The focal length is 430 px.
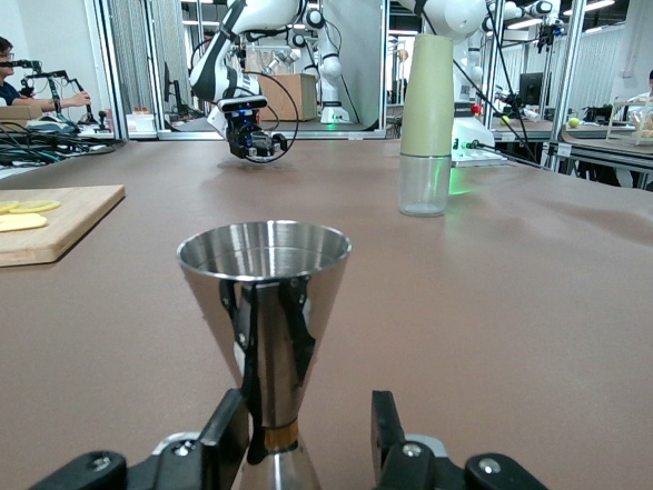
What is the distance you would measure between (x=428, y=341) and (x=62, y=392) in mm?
221

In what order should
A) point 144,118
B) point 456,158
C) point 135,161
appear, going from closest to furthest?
point 456,158
point 135,161
point 144,118

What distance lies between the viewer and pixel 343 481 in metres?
0.181

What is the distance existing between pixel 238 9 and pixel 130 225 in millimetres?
632

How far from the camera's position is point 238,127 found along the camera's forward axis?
0.953 metres

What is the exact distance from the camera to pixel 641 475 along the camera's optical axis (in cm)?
18.1

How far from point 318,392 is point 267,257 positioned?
0.127 m

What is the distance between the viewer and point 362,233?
523mm

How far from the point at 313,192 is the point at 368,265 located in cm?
35.9

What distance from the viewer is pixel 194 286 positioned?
0.109 meters

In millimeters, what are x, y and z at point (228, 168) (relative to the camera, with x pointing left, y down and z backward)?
(233, -183, -1036)

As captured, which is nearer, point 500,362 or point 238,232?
point 238,232

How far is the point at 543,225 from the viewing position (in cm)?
55.6

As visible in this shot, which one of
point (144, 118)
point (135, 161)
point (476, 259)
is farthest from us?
point (144, 118)

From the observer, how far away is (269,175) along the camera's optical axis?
94.6 cm

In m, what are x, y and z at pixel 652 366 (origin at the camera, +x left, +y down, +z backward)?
(-0.200, 0.075, -0.257)

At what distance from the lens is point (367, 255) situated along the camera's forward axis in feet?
1.485

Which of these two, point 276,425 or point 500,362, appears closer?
point 276,425

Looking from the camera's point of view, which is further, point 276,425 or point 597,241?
point 597,241

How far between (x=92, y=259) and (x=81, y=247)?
5.3 centimetres

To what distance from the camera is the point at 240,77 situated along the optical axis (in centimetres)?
97.0

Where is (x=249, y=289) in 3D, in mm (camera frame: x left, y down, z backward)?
(18, 10, -101)

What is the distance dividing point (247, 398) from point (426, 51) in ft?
1.770
